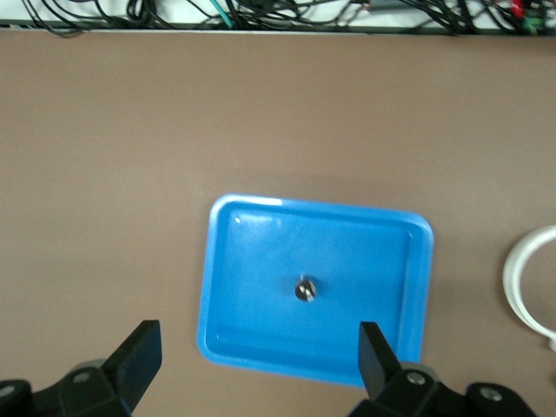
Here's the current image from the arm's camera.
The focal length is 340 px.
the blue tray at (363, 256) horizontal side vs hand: right
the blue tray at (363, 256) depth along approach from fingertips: 14.0 inches
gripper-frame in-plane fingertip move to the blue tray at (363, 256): right: 5.4 inches, down: 1.5 inches
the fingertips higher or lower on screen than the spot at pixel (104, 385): higher
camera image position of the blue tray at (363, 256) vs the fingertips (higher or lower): higher
